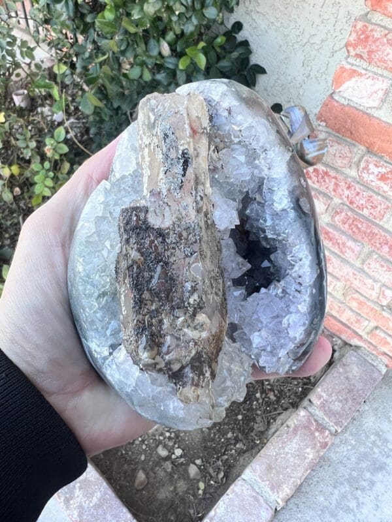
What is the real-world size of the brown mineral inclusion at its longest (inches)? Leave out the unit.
5.4

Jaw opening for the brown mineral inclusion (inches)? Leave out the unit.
1.7

